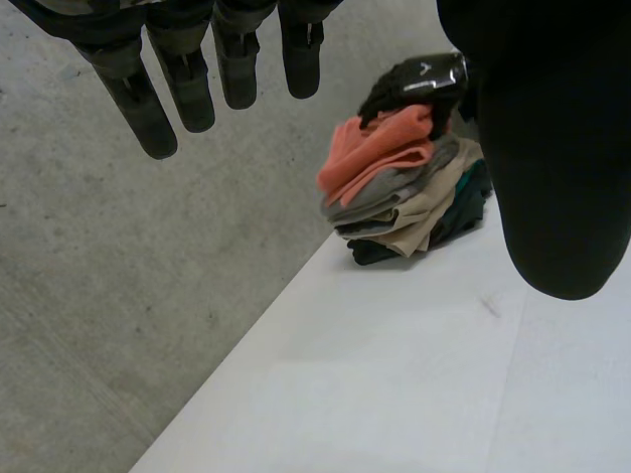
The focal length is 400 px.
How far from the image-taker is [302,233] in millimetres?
965

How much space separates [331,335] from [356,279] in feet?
0.471

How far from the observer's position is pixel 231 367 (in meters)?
0.692

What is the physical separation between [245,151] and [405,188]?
476 millimetres

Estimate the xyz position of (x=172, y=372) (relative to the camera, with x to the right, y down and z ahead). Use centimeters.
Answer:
(-24.9, 23.8, 68.1)

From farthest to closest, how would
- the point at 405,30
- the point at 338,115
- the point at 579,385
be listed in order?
the point at 405,30, the point at 338,115, the point at 579,385

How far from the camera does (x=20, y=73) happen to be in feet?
2.074

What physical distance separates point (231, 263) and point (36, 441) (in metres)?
0.417

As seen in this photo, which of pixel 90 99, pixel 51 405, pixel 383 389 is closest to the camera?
pixel 383 389

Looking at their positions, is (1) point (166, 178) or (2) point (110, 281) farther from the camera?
(1) point (166, 178)

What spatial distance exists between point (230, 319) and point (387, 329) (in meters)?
0.384

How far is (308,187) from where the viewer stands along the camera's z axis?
1.016m

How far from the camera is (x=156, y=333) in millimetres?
678

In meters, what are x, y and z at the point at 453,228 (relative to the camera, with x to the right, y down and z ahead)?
(0.204, -0.011, 0.585)

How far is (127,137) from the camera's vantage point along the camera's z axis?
726mm

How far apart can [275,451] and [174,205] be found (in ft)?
1.624

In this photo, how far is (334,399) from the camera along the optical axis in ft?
1.469

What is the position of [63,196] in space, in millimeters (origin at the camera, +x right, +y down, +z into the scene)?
(-406, -64, 633)

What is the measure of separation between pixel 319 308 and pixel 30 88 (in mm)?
595

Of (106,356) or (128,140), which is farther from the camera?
(128,140)

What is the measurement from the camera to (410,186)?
0.547 meters

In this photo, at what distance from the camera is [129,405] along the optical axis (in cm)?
62.4
